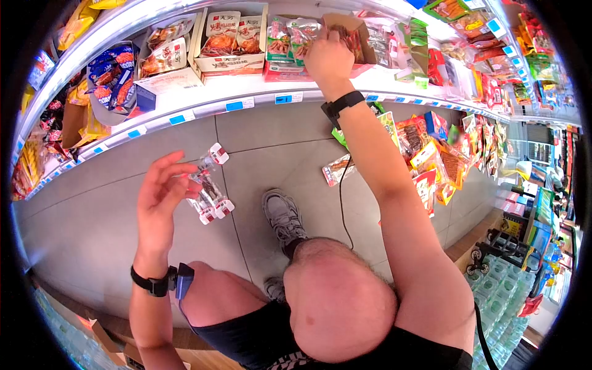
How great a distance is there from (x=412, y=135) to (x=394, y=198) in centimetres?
59.9

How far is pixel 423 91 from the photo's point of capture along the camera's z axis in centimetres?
61.0

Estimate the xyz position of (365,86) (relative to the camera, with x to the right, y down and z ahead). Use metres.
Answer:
(0.217, -0.313, 0.542)

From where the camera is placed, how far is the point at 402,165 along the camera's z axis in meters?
0.292

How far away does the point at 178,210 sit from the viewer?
549 mm

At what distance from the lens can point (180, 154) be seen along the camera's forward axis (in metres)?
0.229

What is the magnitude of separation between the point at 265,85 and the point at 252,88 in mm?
36

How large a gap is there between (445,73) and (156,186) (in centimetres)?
91.0

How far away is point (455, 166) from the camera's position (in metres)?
0.708

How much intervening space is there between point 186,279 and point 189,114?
1.383 feet

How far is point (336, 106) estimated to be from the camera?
12.91 inches

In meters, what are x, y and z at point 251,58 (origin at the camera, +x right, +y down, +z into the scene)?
(-0.108, -0.275, 0.348)

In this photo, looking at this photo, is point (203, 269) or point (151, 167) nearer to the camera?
point (151, 167)

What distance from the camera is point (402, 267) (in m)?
0.215

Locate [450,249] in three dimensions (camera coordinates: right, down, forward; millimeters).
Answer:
(1113, 506, 1005)

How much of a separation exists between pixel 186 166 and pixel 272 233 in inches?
17.96

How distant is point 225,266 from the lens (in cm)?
62.9

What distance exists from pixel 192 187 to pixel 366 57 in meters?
0.531

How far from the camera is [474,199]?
3.324ft
